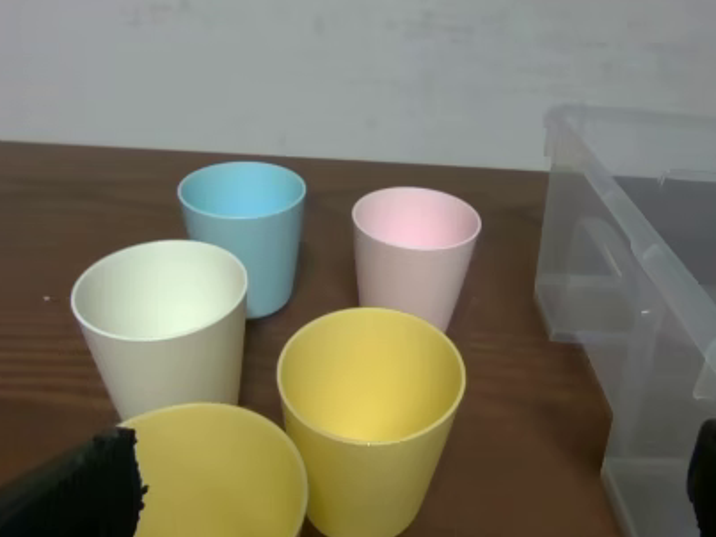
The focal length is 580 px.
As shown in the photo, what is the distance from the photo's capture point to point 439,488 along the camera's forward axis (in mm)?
280

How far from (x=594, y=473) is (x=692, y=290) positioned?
0.438 feet

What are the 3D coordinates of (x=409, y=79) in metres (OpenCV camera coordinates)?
(0.051, -0.184, 0.554)

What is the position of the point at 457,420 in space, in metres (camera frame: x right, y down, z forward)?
(0.055, 0.083, 0.316)

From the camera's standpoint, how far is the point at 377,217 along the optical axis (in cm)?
35.7

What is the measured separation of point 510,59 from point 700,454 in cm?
52.3

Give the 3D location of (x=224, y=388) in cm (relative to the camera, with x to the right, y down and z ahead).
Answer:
(-6.3, 5.7, 28.5)

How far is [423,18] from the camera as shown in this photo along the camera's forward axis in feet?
1.715

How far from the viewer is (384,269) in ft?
1.066

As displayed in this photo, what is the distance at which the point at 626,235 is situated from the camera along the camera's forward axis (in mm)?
233

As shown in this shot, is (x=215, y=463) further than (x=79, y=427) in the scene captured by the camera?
No

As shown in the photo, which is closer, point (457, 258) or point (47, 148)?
point (457, 258)

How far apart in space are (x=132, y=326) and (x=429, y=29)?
15.16 inches

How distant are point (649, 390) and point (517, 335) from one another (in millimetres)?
138

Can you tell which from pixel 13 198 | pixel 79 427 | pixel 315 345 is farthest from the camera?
pixel 13 198

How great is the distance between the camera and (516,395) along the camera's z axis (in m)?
0.332

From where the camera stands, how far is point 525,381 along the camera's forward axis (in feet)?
1.123

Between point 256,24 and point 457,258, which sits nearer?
point 457,258

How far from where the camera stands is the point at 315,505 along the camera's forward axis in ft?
0.790

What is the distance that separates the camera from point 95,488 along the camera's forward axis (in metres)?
0.087

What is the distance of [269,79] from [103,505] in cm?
52.1

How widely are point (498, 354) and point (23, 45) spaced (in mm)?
516

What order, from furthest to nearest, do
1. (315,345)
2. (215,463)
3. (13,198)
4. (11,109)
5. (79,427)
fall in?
(11,109), (13,198), (79,427), (315,345), (215,463)
